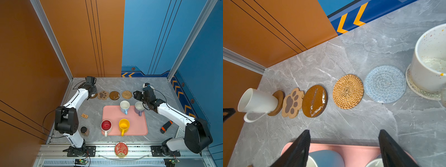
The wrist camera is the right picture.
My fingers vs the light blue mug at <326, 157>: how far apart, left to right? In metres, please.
left: 0.035
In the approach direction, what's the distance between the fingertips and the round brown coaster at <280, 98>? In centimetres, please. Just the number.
28.6
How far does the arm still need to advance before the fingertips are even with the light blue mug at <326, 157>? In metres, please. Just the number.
0.040
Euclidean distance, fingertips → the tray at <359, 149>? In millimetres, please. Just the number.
170
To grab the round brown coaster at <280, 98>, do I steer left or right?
left
